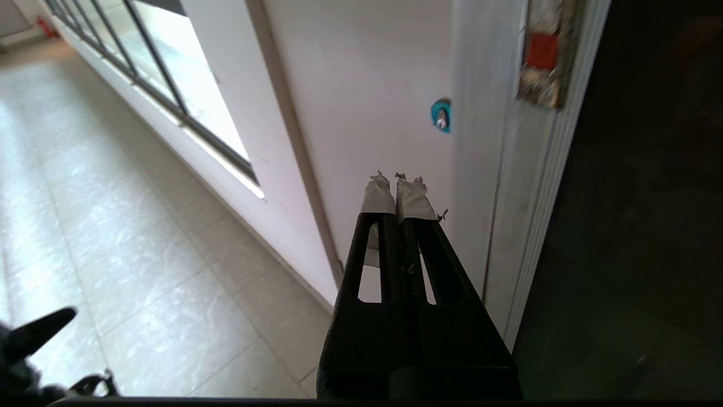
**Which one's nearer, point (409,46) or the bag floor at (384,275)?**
I can't find the bag floor in this picture.

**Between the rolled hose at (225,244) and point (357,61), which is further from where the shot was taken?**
I can't tell, because I don't see any rolled hose.

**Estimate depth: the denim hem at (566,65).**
I can't find the denim hem in this picture.

